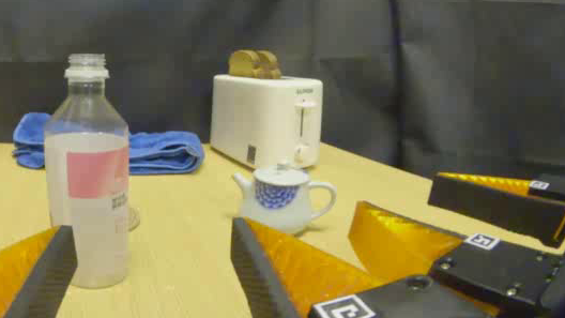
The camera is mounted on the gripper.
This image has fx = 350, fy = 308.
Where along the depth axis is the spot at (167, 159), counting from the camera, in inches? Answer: It's roughly 20.4in from the lens.
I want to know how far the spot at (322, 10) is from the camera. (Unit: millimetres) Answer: I'd estimate 718mm.
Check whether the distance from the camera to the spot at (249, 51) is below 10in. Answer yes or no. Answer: no
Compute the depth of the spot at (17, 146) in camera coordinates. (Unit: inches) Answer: Close to 16.8in.
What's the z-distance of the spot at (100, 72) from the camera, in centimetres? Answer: 19.8cm or so.
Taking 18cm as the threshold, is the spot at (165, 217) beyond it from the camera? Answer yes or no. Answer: yes
